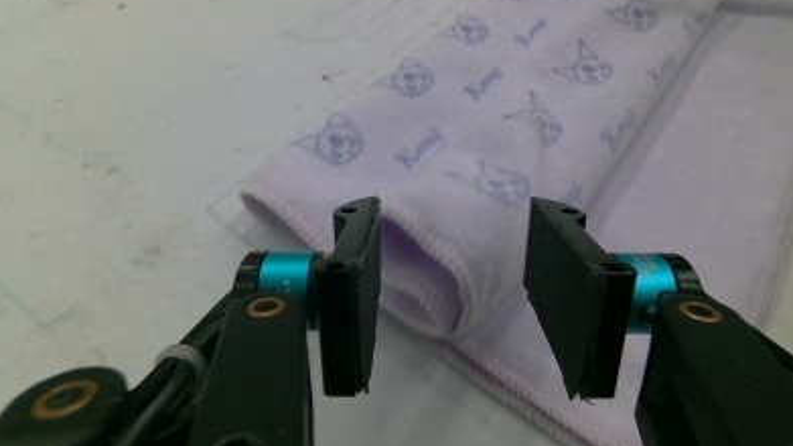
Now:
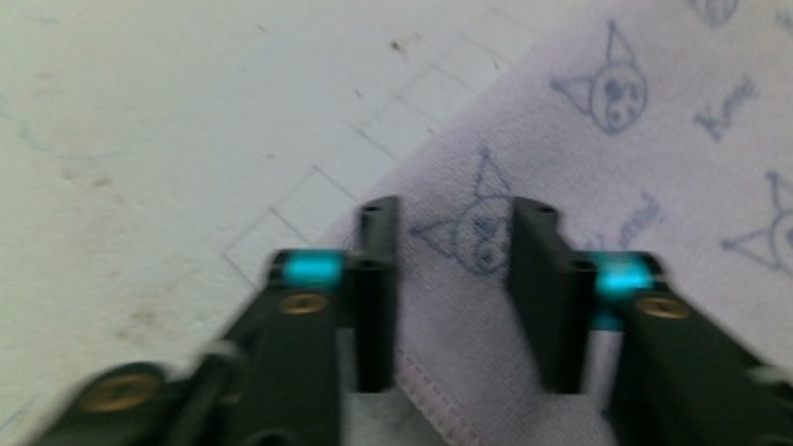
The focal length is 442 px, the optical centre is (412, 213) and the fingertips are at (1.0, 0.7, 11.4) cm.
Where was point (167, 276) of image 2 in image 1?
[167, 226]
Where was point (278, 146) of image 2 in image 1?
[244, 143]
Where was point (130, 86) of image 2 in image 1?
[129, 106]
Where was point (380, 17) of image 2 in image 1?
[314, 59]
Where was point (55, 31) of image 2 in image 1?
[65, 69]
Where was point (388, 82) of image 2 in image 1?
[320, 100]
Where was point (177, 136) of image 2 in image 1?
[168, 139]
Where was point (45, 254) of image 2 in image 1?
[75, 216]
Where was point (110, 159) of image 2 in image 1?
[117, 154]
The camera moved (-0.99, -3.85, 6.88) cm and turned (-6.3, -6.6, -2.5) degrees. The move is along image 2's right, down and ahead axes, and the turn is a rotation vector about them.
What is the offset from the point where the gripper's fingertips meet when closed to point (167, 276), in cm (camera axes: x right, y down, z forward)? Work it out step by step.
Same point in image 1: (167, 226)
Lens distortion: small
With the camera's turn undone = (167, 226) rotated by (6.3, 6.6, 2.5) degrees = (230, 169)
Parallax in y = 169 - 276 = -107 px
Pixels from centre = 169 - 213 = -44 px
Depth = (focal length * move down - pixels from centre * move ahead) / parallax = (442 * (-3.85) - (-44) * 6.88) / (-107) = (-1701.7 - (-302.72)) / (-107) = -1398.98 / (-107) = 13.1 cm
Right of the camera = (x - centre x) * depth / focal length = (167 - 412) * 13.1 / 442 = -7.3 cm
Down from the camera = (y - centre y) * depth / focal length = (276 - 213) * 13.1 / 442 = 1.9 cm
From the fingertips = (right, down, depth) - fingertips = (-7.3, 1.9, 13.1) - (1.0, 0.7, 11.4) = (-8.3, 1.2, 1.7) cm
Is that point where the fingertips would close? no
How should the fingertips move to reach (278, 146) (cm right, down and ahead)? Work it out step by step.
Same point in image 1: (244, 143)
Lens distortion: small
With the camera's turn undone = (244, 143) rotated by (6.3, 6.6, 2.5) degrees = (301, 89)
Parallax in y = 89 - 146 = -57 px
Pixels from centre = 89 - 213 = -124 px
Depth = (focal length * move down - pixels from centre * move ahead) / parallax = (442 * (-3.85) - (-124) * 6.88) / (-57) = (-1701.7 - (-853.12)) / (-57) = -848.58 / (-57) = 14.9 cm
Right of the camera = (x - centre x) * depth / focal length = (278 - 412) * 14.9 / 442 = -4.5 cm
Down from the camera = (y - centre y) * depth / focal length = (146 - 213) * 14.9 / 442 = -2.3 cm
From the fingertips = (right, down, depth) - fingertips = (-4.5, -2.3, 14.9) - (1.0, 0.7, 11.4) = (-5.5, -3.0, 3.5) cm
Is that point where the fingertips would close? no
